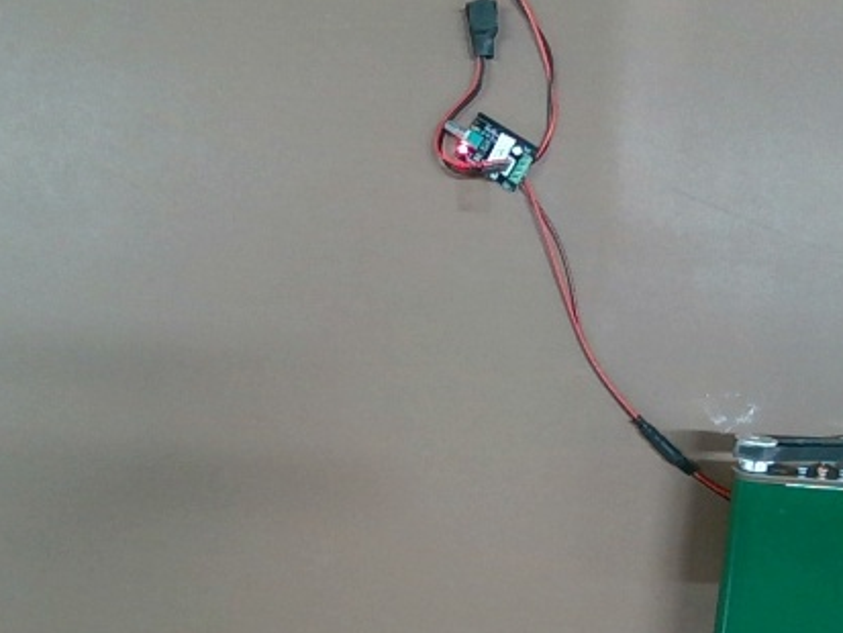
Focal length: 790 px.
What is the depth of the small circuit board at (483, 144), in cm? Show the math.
Physical span ~ 6.5 cm
Opposite edges: (447, 122), (527, 172)
Span in the image = sqrt((527 - 447)**2 + (172 - 122)**2) = 94 px
Depth = focal length * physical span / span in the image = 790 * 6.5 / 94 = 54.6 cm
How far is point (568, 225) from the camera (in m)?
0.56
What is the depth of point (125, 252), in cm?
55.7
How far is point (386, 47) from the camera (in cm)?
54.3
